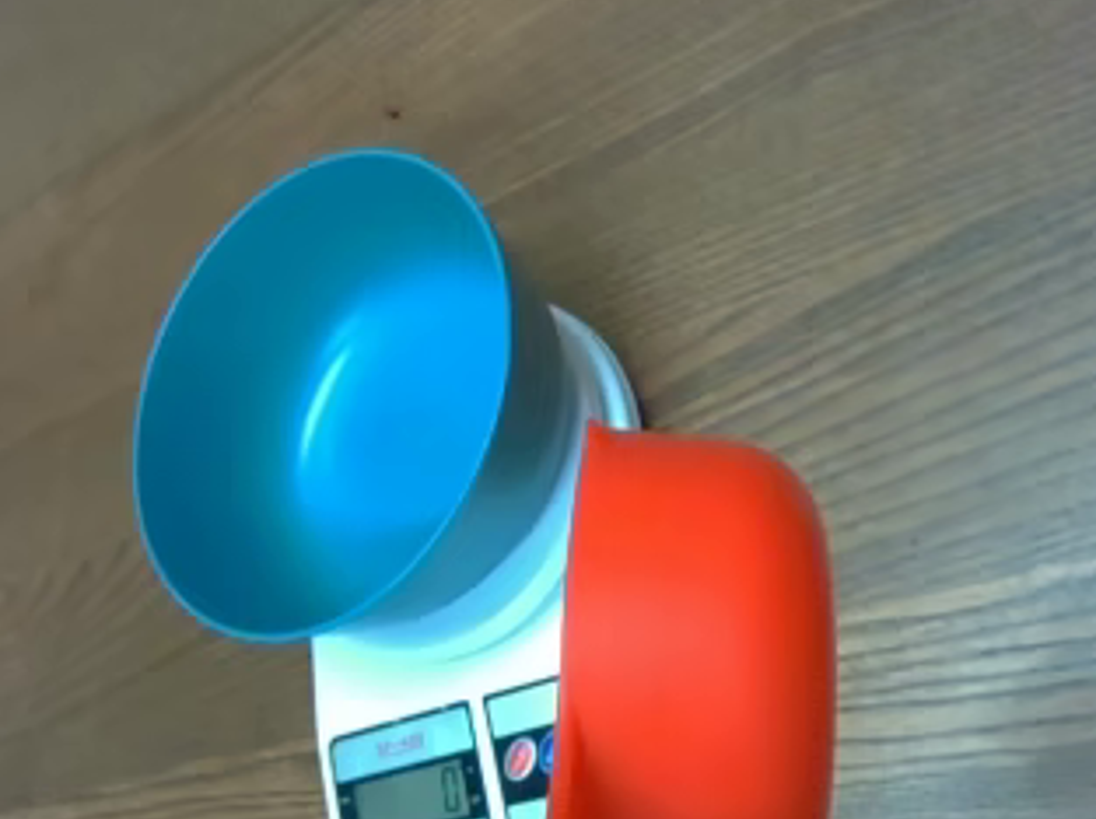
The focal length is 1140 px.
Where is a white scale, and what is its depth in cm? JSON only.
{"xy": [435, 687], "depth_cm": 41.6}
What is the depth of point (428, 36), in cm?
54.2
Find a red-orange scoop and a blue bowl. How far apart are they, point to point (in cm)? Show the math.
Red-orange scoop: pixel (702, 621), depth: about 10.8 cm
Blue bowl: pixel (358, 390), depth: about 44.5 cm
Offset in the image plane: about 11.4 cm
Depth offset = 44.5 - 10.8 = 33.7 cm
Total distance = sqrt(offset in the image plane^2 + depth offset^2) = sqrt(11.4^2 + 33.7^2) = 35.6 cm
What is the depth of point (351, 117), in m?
0.556
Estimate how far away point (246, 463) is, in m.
0.438
